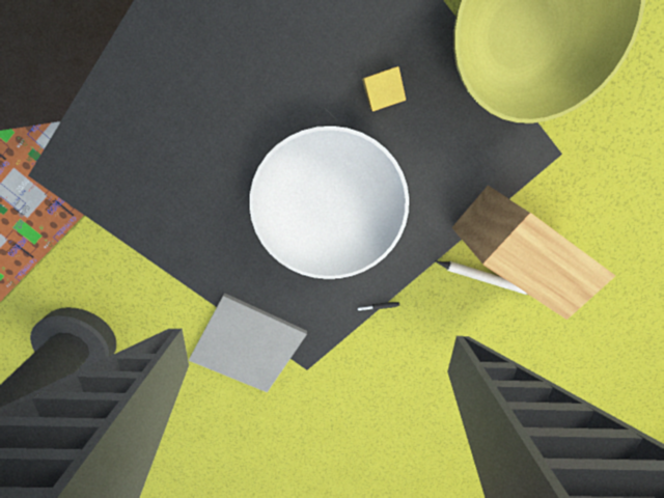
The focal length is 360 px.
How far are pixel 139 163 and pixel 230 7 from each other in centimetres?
16.8

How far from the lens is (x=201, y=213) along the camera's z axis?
0.385 meters

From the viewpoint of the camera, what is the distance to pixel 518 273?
0.321 metres

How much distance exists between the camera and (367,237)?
0.382 metres

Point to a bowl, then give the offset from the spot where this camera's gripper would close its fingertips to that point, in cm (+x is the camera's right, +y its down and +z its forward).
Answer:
[329,202], offset (0.0, -7.3, 28.9)

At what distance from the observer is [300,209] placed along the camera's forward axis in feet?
1.246

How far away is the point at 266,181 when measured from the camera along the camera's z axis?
0.348 meters

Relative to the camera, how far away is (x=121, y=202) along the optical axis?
37.9 centimetres

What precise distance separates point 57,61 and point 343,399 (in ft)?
3.159

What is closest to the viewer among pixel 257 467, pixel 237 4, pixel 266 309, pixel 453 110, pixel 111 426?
pixel 111 426

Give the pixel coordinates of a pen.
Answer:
(478, 275)

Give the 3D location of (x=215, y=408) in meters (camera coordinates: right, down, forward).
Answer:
(-0.162, 0.221, 0.505)

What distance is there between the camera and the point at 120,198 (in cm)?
37.7

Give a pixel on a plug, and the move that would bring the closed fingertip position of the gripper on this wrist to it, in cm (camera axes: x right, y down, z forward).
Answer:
(381, 306), offset (6.1, 4.3, 34.0)

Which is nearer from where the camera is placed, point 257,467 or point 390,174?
point 390,174

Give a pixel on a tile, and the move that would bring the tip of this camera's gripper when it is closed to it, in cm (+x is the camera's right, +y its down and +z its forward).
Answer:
(247, 343), offset (-10.1, 9.2, 36.1)

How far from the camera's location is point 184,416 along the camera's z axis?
1.675 feet

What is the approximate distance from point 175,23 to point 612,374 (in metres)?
0.648

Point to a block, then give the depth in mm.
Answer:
[384,88], 317 mm

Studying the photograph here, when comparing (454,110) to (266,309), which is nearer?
(454,110)

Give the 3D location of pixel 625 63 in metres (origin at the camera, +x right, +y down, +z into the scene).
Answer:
(0.266, -0.168, 0.331)

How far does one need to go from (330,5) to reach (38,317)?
1.553 feet
